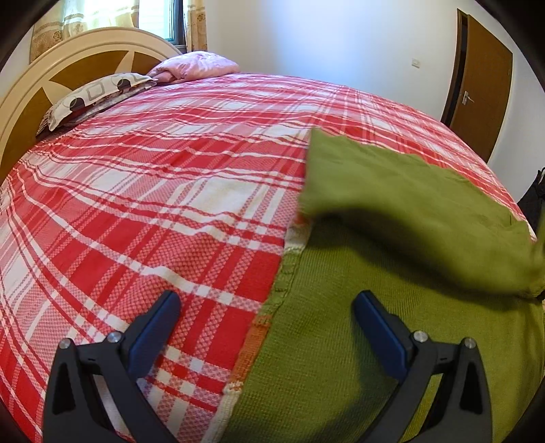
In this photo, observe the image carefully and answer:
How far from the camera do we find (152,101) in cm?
47.8

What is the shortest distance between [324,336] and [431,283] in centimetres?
8.4

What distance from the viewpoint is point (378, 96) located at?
0.833m

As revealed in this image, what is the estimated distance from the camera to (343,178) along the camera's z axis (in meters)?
0.145

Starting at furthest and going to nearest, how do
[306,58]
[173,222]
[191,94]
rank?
[306,58] → [191,94] → [173,222]

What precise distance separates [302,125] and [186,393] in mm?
326

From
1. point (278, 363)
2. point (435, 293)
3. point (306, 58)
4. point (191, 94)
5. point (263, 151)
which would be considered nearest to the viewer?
point (278, 363)

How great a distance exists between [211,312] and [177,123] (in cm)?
33.5

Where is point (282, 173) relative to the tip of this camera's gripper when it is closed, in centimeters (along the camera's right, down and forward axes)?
(1.5, -8.8, 5.2)

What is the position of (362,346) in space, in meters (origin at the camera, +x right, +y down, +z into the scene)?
(0.045, 0.053, 0.080)

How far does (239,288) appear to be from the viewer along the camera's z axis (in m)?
0.106

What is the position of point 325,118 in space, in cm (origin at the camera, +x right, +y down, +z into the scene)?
(10.0, -19.5, 30.9)

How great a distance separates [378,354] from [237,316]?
69mm

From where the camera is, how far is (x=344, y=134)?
263 millimetres

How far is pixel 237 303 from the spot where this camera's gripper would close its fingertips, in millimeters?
33

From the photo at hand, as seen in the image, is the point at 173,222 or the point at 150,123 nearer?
the point at 173,222

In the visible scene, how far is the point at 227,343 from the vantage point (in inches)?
3.37

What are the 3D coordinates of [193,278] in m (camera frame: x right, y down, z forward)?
(-0.040, 0.025, 0.108)

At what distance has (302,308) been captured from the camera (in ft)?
0.304

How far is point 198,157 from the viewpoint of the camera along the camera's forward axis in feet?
0.702

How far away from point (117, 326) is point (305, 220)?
0.128 metres

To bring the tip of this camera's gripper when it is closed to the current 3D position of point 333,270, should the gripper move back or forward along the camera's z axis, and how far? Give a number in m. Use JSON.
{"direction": "back", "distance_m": 0.023}

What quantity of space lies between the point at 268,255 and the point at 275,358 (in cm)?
6.0

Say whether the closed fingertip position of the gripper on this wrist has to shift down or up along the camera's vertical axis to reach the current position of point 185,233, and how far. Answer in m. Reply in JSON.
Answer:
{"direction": "up", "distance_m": 0.034}

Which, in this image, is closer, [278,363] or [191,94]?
[278,363]

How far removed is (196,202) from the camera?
15.3 cm

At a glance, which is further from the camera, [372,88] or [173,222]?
[372,88]
